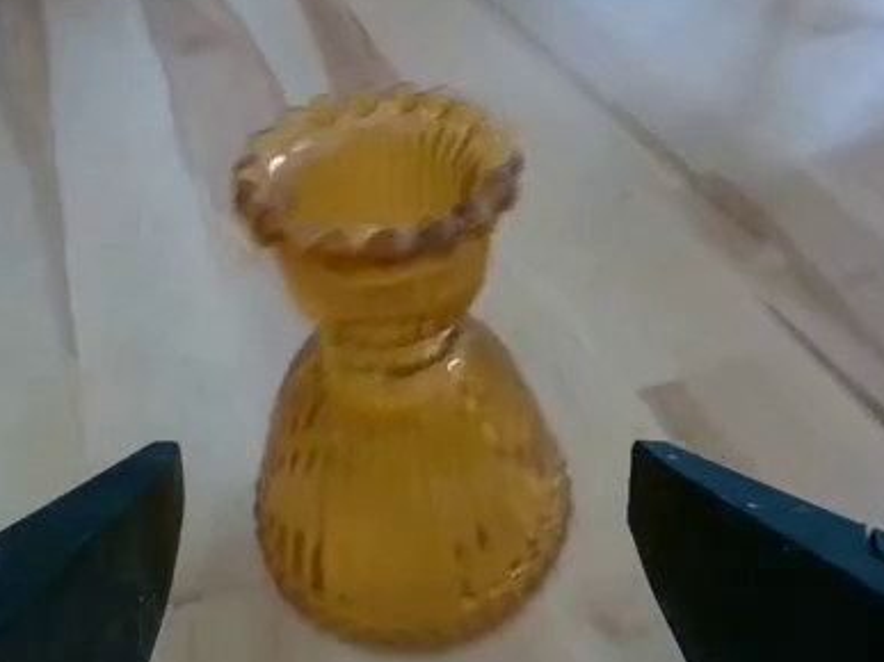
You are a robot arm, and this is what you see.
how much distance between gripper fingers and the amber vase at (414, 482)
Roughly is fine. 1 inch
